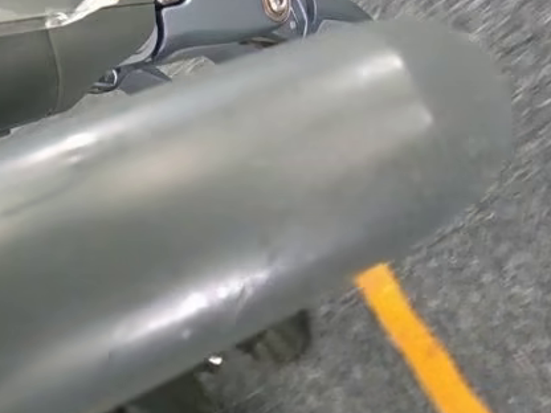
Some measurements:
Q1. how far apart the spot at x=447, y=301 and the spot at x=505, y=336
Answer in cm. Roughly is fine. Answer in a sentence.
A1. In the real scene, the spot at x=447, y=301 and the spot at x=505, y=336 are separated by 8 cm, point to point.

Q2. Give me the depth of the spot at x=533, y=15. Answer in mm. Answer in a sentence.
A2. From the lens, the spot at x=533, y=15 is about 663 mm away.

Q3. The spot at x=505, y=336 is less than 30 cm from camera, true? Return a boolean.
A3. False

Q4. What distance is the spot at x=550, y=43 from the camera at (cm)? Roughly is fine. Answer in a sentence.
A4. The z-distance from the camera to the spot at x=550, y=43 is 66 cm.

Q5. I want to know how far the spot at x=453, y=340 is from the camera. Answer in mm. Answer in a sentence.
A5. The spot at x=453, y=340 is at a depth of 700 mm.

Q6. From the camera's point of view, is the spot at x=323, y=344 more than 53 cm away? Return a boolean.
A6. True

